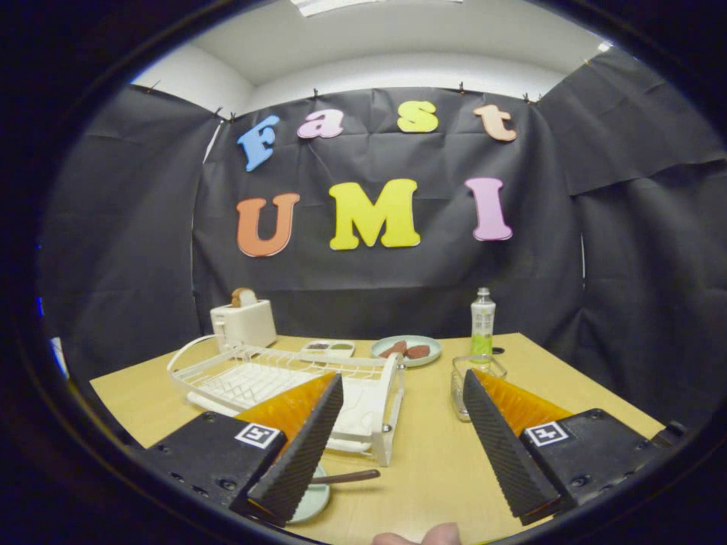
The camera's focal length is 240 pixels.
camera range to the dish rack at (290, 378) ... 481 mm.
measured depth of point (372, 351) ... 640 mm.
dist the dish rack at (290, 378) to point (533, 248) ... 976 mm.
